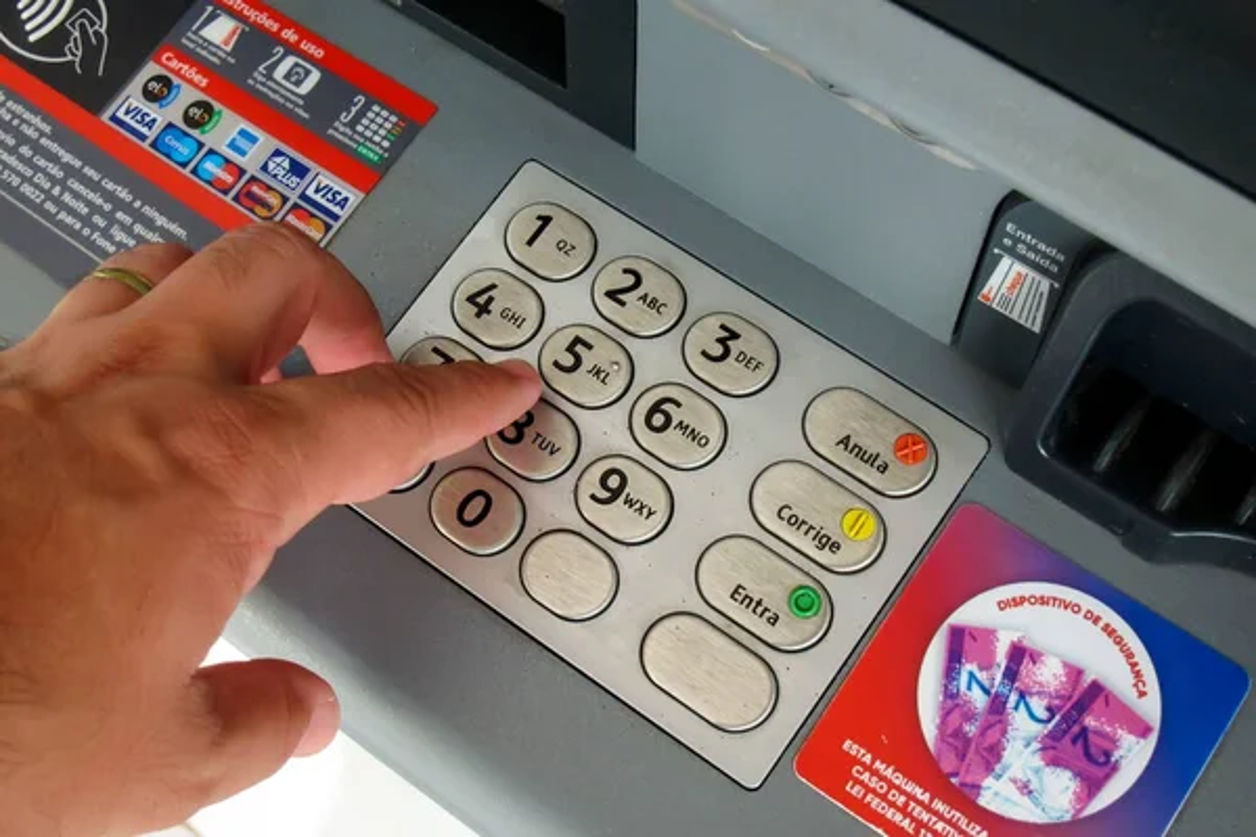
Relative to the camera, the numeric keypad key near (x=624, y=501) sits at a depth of 47.1 cm.
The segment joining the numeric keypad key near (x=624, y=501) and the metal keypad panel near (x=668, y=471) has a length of 1.2 cm.
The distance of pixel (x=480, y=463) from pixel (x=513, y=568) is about 2.6 cm.
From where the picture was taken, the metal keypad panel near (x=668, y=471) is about 47.3 cm away.
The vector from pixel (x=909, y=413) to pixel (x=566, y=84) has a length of 11.2 cm.
